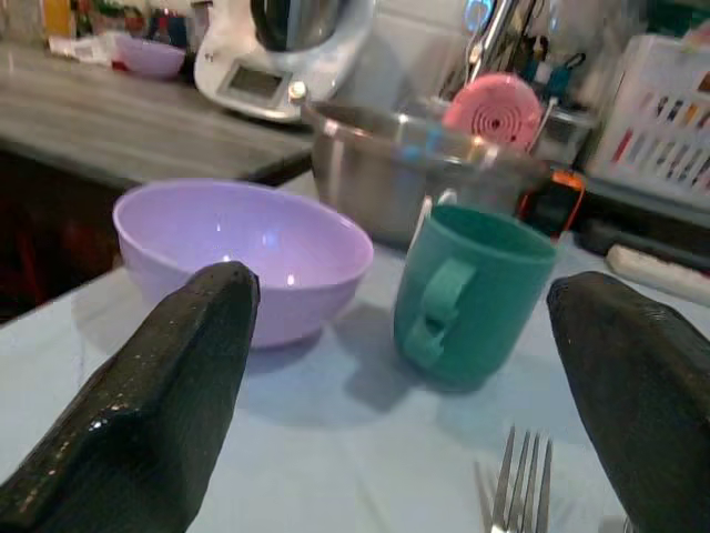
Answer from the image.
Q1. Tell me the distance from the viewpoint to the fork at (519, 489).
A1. roughly 0.200m

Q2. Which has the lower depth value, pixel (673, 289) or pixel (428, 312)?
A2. pixel (428, 312)

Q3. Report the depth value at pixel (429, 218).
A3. roughly 0.230m

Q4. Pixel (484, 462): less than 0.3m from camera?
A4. yes

